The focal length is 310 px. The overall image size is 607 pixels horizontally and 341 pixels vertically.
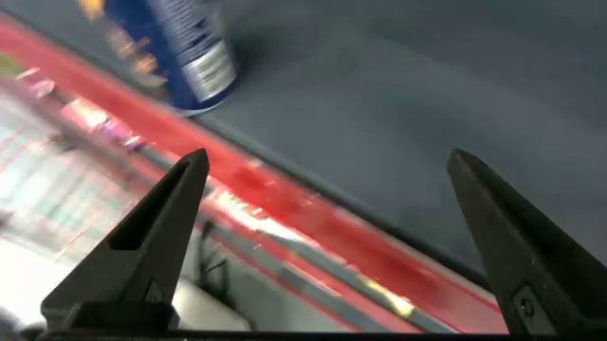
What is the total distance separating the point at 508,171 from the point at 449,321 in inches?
4.14

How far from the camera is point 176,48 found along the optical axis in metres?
0.175

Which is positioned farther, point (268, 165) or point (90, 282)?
point (268, 165)

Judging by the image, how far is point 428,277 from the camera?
0.182 m

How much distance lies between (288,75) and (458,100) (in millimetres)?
129

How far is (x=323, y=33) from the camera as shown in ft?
0.853

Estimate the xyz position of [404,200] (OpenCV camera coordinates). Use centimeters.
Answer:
(6.7, 1.9, 19.8)

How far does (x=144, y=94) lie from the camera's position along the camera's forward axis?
24.0cm

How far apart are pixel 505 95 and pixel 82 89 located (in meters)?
0.348

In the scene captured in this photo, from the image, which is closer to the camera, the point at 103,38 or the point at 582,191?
the point at 582,191

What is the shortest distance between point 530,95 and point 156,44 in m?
0.261

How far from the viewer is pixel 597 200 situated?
19.7cm

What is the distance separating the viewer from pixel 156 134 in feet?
0.823

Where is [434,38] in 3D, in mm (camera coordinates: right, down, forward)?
(113, -111, 258)

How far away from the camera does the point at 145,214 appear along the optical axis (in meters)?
0.086

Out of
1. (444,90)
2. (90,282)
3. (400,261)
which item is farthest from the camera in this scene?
(444,90)

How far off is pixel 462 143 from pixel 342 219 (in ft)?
0.335

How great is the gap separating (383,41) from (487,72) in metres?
0.085

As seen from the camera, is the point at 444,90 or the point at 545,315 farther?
the point at 444,90

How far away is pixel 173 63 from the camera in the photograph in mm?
185

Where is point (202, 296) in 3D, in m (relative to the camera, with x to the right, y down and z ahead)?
(-0.270, 0.353, 0.870)

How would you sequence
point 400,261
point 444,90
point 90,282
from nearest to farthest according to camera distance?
point 90,282, point 400,261, point 444,90

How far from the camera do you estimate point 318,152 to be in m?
0.212
